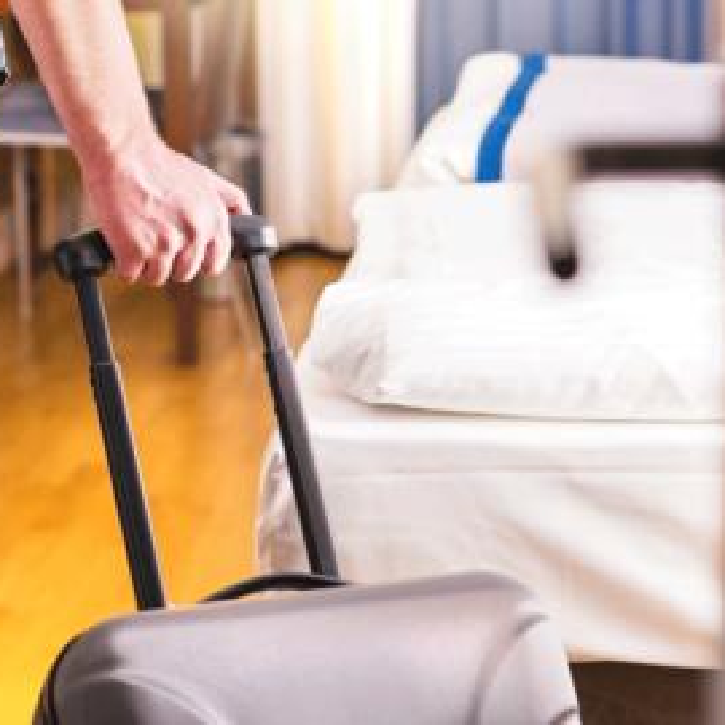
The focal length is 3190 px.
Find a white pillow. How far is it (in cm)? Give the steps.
Position in the image: (524, 323)
Endpoints: (320, 307), (723, 302)
Apparent span = √((723 - 320)² + (307 - 302)²) = 403 px
Actual span ≈ 60.1 cm
Depth = focal length · actual span / apparent span = 3190 · 60.1 / 403 = 475.7 cm
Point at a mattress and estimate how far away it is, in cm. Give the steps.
Position in the image: (527, 514)
Endpoints: (269, 455), (720, 567)
Apparent span = √((720 - 269)² + (567 - 455)²) = 465 px
Actual span ≈ 66.5 cm
Depth = focal length · actual span / apparent span = 3190 · 66.5 / 465 = 456.2 cm
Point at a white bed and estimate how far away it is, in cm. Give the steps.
Position in the image: (522, 465)
Endpoints: (430, 132), (602, 659)
Apparent span = √((602 - 430)² + (659 - 132)²) = 554 px
Actual span ≈ 79.3 cm
Depth = focal length · actual span / apparent span = 3190 · 79.3 / 554 = 456.6 cm
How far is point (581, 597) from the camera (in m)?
4.574
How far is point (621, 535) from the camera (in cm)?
454.6
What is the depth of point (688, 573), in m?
4.550
